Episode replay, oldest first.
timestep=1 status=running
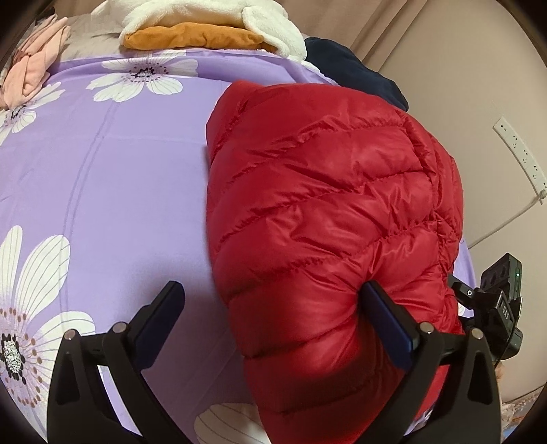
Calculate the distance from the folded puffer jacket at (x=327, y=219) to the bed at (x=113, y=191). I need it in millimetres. Approx. 201 millimeters.
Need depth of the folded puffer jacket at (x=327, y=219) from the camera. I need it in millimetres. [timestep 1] Approx. 96 millimeters.
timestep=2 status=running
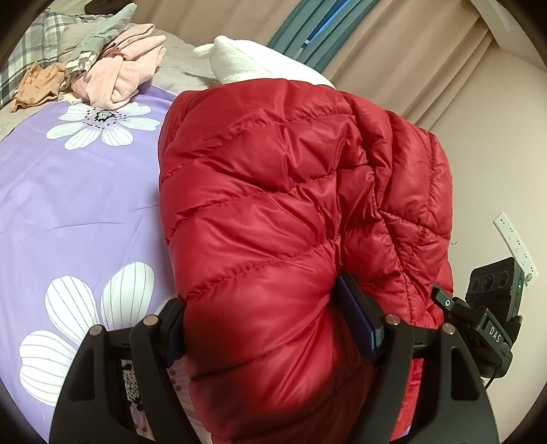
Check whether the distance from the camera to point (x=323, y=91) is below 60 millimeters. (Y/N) N.
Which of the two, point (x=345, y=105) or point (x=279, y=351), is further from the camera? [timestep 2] Point (x=345, y=105).
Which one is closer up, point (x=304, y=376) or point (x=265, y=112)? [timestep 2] Point (x=304, y=376).
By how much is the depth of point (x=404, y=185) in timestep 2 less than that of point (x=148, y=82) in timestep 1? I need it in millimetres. 186 millimeters.
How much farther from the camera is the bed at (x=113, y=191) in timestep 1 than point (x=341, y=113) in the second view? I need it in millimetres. 62 millimeters.
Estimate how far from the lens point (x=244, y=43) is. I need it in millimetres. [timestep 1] Approx. 348 millimeters.
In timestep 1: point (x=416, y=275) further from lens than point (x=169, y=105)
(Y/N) N.
